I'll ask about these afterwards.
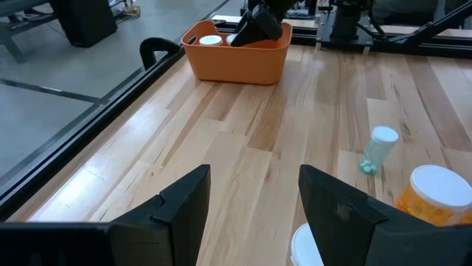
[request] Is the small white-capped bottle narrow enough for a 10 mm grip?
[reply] no
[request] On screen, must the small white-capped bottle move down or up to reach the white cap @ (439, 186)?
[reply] down
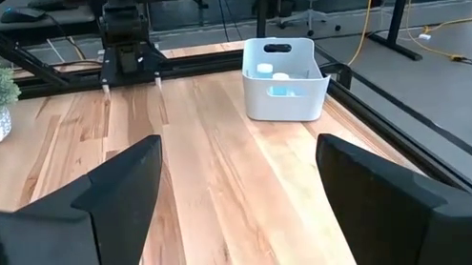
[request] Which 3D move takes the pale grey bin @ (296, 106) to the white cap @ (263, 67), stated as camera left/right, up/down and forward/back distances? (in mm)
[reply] left 42 mm / up 68 mm / forward 62 mm
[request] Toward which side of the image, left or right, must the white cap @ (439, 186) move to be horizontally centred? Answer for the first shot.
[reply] left
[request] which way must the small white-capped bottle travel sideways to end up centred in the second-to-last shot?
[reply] left
